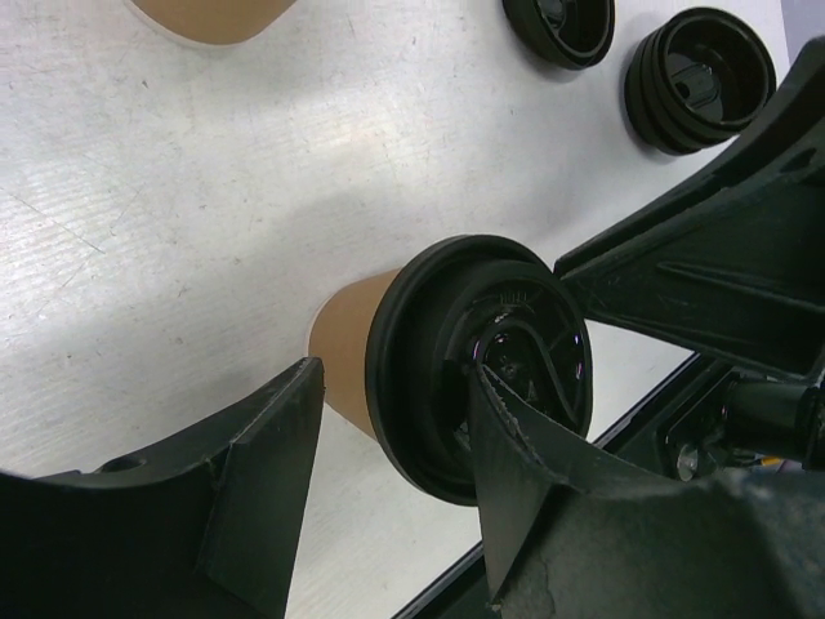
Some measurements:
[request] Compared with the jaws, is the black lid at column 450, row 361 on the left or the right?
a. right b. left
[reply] a. right
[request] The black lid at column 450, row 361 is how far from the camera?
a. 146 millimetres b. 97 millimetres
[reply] a. 146 millimetres
